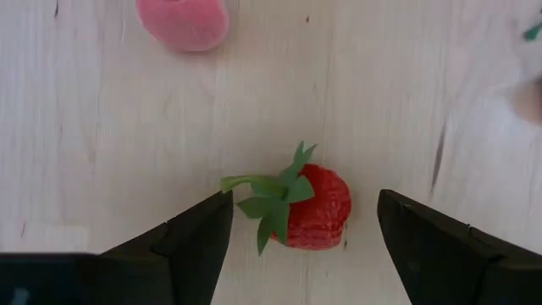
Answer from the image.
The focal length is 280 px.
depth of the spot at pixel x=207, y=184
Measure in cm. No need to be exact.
Approximately 11 cm.

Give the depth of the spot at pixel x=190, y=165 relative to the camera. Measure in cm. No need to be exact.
About 11 cm.

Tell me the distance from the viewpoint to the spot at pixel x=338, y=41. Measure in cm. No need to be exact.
12 cm, roughly.

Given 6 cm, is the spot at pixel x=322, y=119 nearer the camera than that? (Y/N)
N.

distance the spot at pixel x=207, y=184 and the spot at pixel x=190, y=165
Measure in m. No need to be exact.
About 0.01 m, straight-line.

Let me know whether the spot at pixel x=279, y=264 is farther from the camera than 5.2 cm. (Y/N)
Y.

